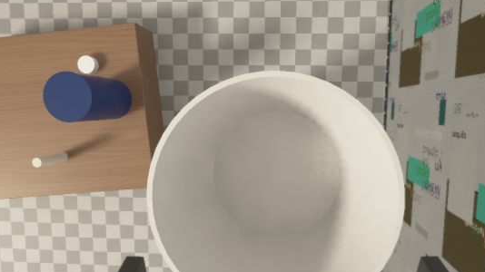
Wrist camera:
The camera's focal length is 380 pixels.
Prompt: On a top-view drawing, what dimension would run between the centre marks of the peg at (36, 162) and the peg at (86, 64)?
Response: 7 cm.

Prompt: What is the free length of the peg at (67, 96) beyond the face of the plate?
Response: 6 cm.

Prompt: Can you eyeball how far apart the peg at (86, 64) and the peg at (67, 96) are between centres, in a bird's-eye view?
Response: 3 cm.

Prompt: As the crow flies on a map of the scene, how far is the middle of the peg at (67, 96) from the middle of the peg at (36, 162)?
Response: 6 cm.

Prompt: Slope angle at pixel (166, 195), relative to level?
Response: 80°.

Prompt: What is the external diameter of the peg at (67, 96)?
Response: 3 cm.

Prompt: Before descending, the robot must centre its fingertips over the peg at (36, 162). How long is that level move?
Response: 17 cm.

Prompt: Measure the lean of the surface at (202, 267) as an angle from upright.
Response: 10°.

